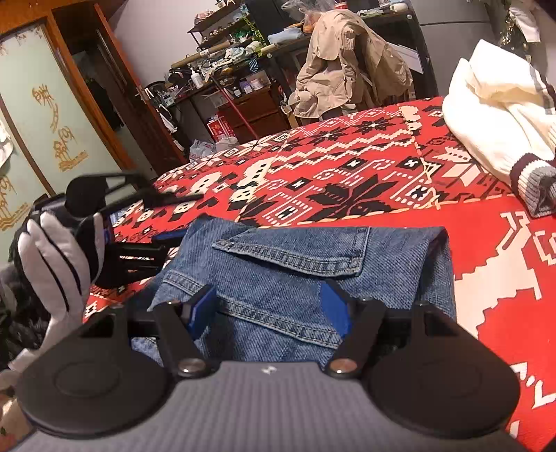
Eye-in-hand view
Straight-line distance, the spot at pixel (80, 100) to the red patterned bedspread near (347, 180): 216.3 centimetres.
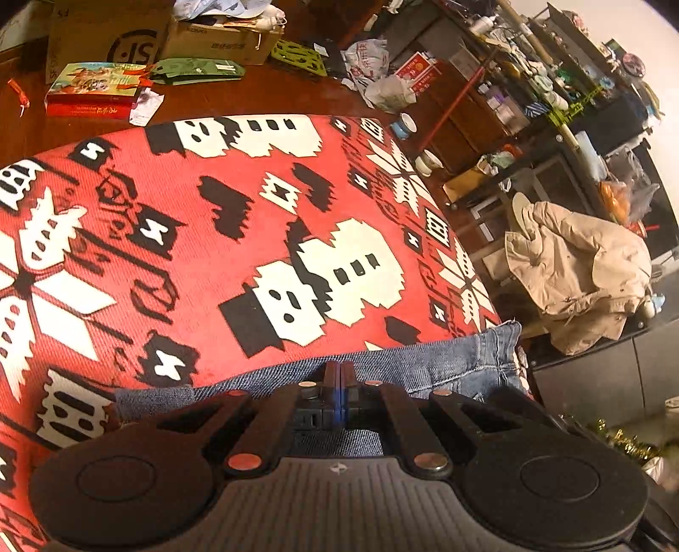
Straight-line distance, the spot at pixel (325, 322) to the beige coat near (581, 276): 92.6 centimetres.
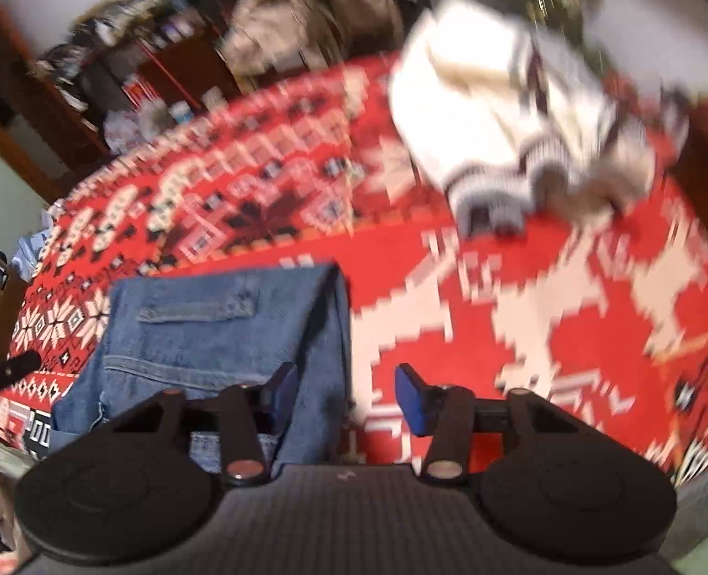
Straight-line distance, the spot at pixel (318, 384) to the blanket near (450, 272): 13.6 centimetres.
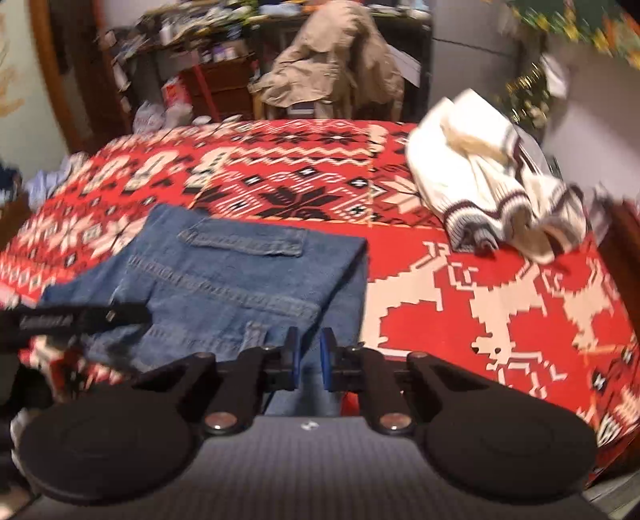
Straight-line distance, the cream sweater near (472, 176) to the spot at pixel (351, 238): 19.2 centimetres.
